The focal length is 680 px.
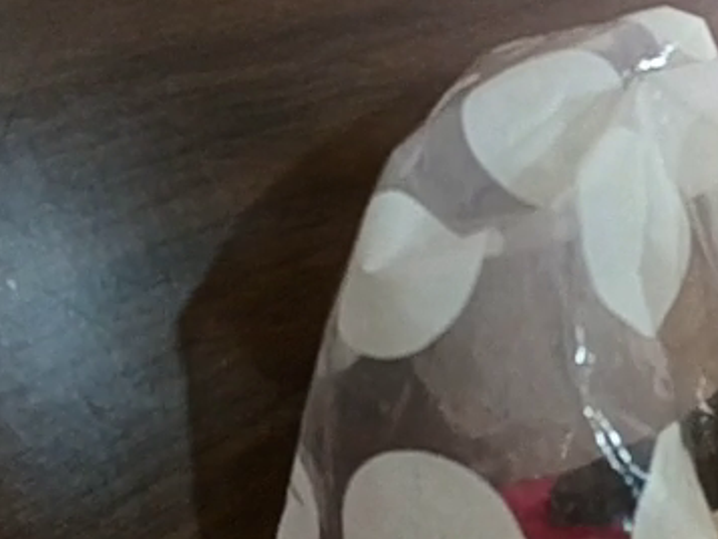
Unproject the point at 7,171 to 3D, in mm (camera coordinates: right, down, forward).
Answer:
(-60, -17, 104)

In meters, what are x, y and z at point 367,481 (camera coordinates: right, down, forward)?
(0.001, 0.031, 0.096)

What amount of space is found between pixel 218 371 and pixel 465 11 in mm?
119

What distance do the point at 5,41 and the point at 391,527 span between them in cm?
10.3

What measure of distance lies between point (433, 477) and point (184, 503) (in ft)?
0.169

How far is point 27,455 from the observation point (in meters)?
0.100

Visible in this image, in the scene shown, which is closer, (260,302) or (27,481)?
(27,481)

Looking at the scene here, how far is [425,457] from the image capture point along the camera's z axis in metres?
0.092

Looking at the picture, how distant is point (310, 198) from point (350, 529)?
70 millimetres

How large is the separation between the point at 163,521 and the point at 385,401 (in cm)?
5.0

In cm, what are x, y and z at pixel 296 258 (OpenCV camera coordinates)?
(-1.3, -0.2, 13.7)

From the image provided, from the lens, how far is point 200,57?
0.128 meters

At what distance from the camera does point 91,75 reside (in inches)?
4.48

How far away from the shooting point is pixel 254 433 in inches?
4.99

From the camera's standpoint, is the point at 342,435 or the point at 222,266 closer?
the point at 342,435

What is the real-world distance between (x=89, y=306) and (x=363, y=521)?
0.190 feet

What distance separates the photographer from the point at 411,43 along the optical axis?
163 mm

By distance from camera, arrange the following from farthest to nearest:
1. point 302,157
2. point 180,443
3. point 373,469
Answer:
1. point 302,157
2. point 180,443
3. point 373,469

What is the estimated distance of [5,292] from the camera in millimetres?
102

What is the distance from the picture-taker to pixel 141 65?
0.120m

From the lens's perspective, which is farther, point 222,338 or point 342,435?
point 222,338

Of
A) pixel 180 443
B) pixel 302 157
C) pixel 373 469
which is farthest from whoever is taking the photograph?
pixel 302 157

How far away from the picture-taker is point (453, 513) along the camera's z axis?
0.088 meters
